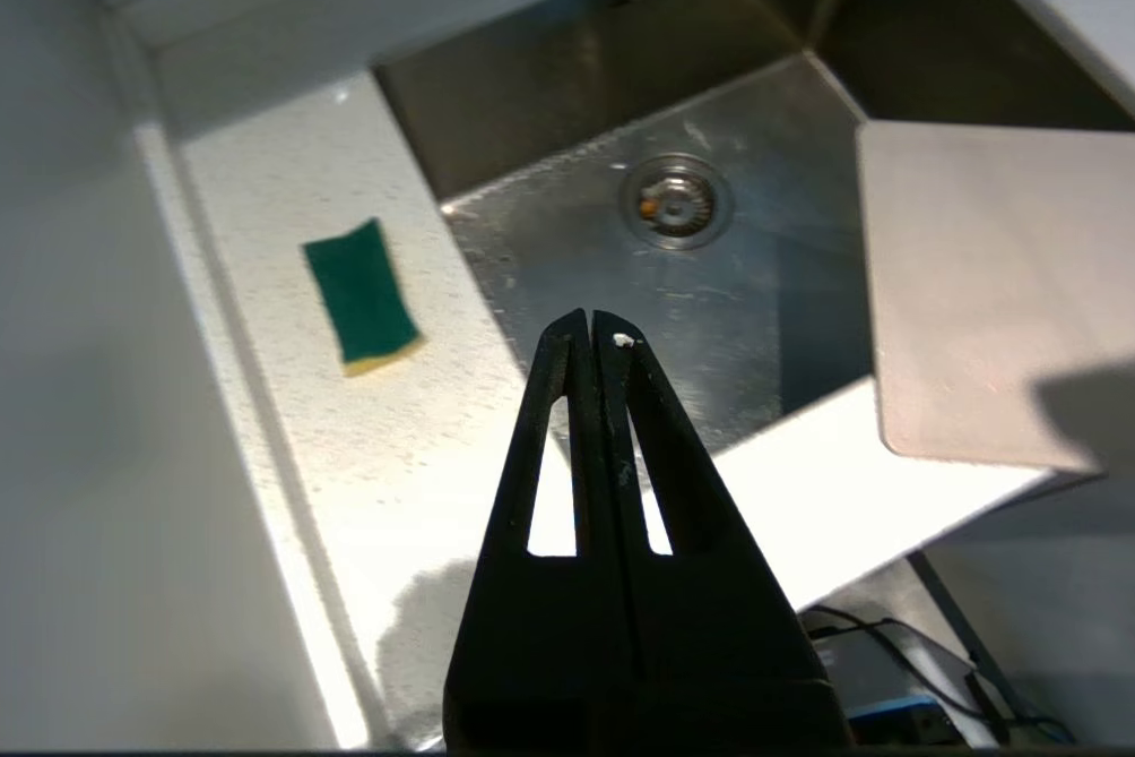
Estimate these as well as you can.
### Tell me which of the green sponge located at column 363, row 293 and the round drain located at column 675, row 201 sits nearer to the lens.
green sponge

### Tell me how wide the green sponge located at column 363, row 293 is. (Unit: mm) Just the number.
50

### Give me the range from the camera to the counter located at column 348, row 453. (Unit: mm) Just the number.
461

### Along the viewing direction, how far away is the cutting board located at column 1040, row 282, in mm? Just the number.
477

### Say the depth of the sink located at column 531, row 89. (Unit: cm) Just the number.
70.2

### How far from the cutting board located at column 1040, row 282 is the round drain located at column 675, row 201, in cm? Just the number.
38.1

